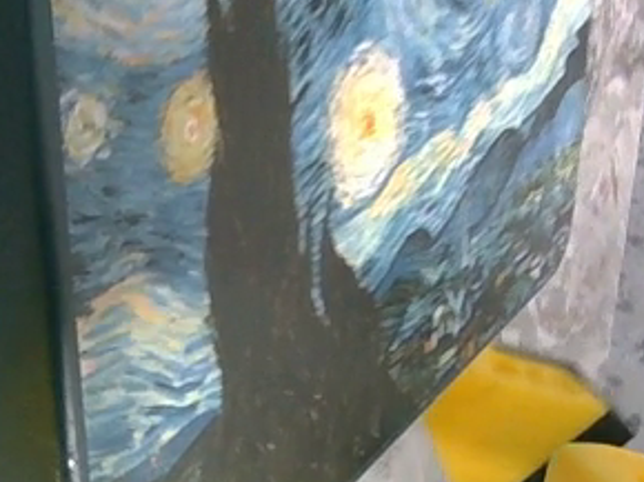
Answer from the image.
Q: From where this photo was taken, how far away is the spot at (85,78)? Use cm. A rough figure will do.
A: 8 cm
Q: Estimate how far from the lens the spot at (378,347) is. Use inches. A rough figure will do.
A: 6 in
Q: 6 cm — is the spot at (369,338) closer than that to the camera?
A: no
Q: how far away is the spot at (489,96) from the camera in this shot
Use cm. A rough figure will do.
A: 17 cm
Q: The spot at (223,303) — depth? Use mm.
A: 104 mm
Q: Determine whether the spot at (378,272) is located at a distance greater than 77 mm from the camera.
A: yes
